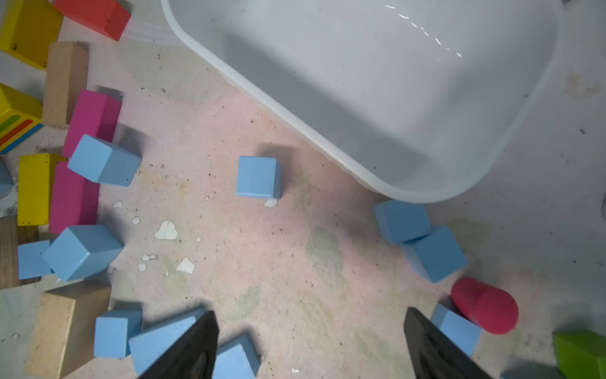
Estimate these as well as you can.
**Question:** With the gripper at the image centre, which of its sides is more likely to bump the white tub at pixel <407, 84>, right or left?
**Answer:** Right

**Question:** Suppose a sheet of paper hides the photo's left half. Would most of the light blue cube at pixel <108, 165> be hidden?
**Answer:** Yes

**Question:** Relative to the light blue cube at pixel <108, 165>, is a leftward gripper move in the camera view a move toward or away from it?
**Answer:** Toward

